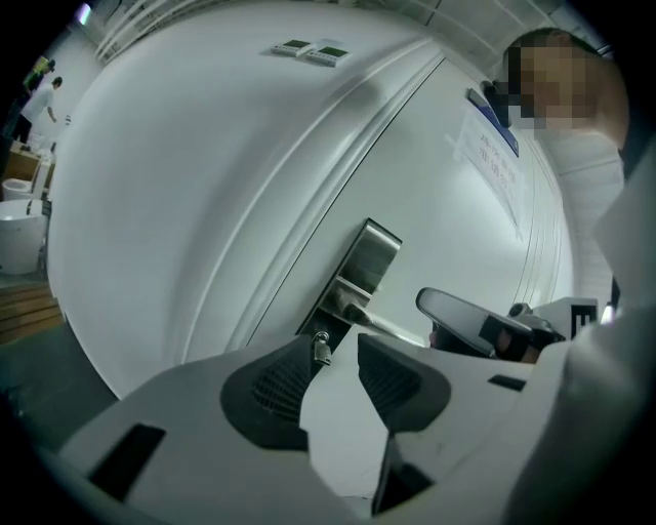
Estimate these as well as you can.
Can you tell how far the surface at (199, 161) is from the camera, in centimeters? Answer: 20.1 centimeters.
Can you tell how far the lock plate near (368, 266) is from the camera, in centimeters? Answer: 22.8 centimeters.
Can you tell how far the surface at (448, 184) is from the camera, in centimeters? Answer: 24.8 centimeters.
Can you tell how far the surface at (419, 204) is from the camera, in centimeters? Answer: 24.3 centimeters.
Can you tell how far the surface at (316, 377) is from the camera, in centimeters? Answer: 23.4 centimeters.
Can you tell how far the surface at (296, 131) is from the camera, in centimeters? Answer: 19.1 centimeters.
